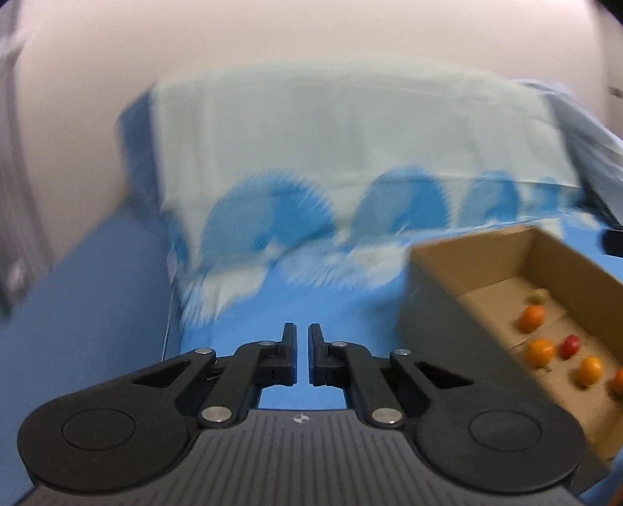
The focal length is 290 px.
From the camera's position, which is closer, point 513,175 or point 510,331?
point 510,331

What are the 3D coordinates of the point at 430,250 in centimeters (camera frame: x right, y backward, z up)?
(17.0, -36.2, 1.3)

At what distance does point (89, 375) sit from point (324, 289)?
0.389m

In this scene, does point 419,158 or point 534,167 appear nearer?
point 419,158

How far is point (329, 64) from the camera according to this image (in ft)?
1.634

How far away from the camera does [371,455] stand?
47 mm

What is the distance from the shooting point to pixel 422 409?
2.59 inches

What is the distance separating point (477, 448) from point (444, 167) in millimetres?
688

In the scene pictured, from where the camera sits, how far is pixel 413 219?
2.046ft

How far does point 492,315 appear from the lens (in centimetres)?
36.4

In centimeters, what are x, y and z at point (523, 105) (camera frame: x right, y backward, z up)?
(68.5, -60.6, 48.2)

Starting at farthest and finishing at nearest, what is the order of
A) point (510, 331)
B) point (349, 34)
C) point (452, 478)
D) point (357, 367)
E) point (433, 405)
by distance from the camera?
point (349, 34), point (510, 331), point (357, 367), point (433, 405), point (452, 478)

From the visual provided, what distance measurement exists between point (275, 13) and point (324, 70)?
0.260m

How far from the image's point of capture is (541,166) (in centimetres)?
66.5

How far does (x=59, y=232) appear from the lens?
2.069 ft

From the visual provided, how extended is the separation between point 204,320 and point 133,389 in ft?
1.383

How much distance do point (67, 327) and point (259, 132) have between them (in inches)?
17.81

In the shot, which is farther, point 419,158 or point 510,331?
point 419,158

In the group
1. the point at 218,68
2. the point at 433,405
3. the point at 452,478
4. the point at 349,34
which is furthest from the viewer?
the point at 349,34

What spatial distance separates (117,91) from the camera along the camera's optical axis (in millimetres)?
525

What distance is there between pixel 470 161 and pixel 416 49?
372 millimetres

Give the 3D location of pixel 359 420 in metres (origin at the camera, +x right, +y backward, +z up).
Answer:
(0.013, -0.060, -0.038)

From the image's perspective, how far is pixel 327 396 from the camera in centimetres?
32.1
